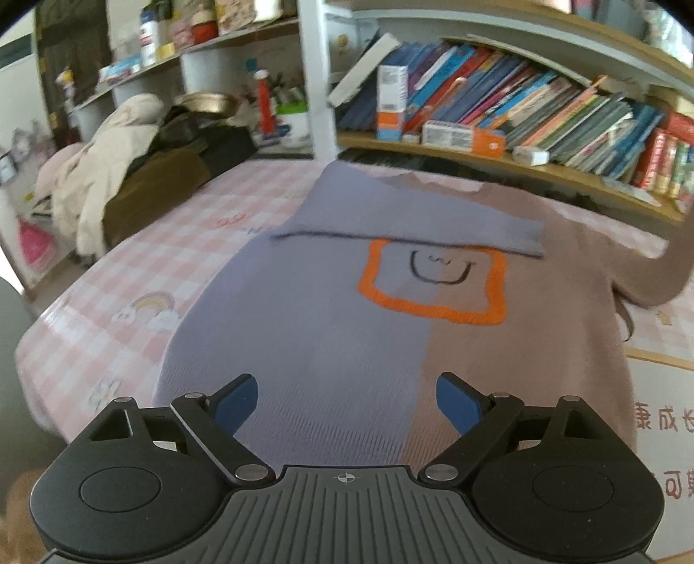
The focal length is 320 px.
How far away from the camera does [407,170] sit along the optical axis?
0.528 m

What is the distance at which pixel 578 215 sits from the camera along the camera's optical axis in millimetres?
413

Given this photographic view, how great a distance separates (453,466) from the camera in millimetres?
61

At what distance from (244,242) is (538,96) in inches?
21.80

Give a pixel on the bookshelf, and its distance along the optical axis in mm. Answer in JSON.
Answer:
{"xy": [502, 163], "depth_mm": 477}

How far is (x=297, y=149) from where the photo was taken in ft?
2.175

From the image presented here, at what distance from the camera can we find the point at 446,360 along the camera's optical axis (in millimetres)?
229

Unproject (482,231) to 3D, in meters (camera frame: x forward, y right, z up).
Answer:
(0.349, 0.156, 0.079)

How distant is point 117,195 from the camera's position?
0.451m

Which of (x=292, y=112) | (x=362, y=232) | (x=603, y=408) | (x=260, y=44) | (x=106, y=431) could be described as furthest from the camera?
(x=260, y=44)

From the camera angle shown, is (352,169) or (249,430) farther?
(352,169)

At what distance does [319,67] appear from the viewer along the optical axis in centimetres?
46.4

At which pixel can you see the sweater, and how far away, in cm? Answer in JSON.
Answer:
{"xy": [330, 313], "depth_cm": 27.2}

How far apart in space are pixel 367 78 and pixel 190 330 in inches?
20.32

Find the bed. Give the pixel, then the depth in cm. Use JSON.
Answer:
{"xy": [130, 278], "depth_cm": 34.3}

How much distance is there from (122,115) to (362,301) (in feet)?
2.469

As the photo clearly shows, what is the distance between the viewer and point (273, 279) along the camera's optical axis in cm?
30.6

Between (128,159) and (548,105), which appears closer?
(548,105)

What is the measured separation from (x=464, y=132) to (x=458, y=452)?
21.84 inches

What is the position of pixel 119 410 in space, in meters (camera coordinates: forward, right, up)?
(0.075, -0.068, -0.033)
